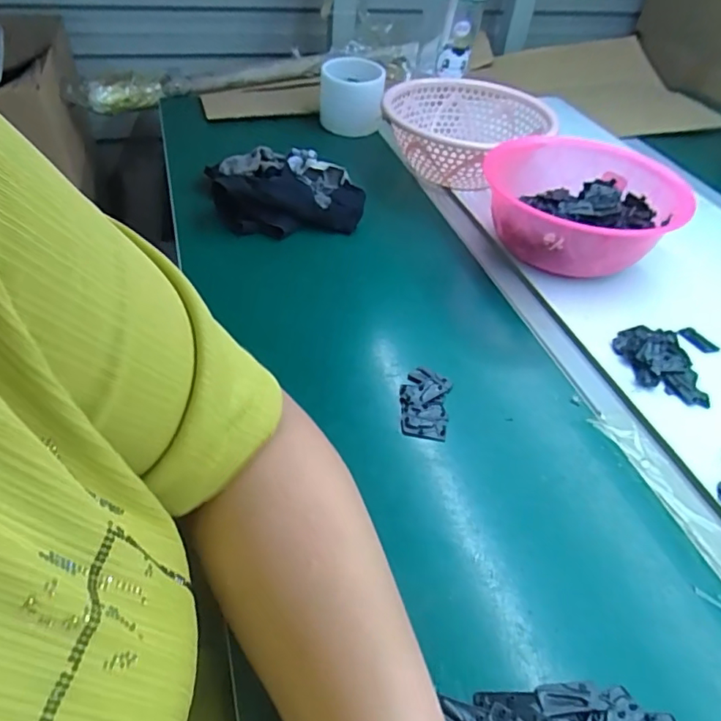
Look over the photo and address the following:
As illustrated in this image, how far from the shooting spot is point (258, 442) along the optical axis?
258mm

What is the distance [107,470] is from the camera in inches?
7.95

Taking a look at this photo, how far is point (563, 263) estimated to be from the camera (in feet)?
1.689

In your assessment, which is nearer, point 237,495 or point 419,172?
point 237,495

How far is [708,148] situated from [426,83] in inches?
17.41

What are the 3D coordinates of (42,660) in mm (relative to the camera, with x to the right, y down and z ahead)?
(-96, 90, 155)

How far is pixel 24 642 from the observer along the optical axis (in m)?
0.153

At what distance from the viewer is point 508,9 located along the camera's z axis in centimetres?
101.4

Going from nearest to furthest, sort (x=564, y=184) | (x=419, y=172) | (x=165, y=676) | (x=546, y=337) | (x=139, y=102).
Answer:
(x=165, y=676) < (x=546, y=337) < (x=564, y=184) < (x=419, y=172) < (x=139, y=102)

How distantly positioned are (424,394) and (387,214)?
0.262m

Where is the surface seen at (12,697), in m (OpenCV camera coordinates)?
(-0.100, 0.097, 0.148)

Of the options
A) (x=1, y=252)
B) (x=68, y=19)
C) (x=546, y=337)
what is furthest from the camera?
(x=68, y=19)

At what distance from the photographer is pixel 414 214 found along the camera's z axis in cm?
62.2

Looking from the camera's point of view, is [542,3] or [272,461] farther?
[542,3]

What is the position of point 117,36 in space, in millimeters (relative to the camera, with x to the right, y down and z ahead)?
(-435, -575, 988)

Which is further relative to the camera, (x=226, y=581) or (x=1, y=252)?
(x=226, y=581)

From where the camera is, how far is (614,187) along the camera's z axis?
22.98 inches

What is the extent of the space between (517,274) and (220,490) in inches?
15.67

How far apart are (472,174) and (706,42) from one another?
2.582ft

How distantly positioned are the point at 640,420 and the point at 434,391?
0.161m

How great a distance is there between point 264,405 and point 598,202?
0.457 meters

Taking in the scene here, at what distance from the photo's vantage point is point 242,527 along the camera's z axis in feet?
0.803

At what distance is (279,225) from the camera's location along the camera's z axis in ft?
1.875
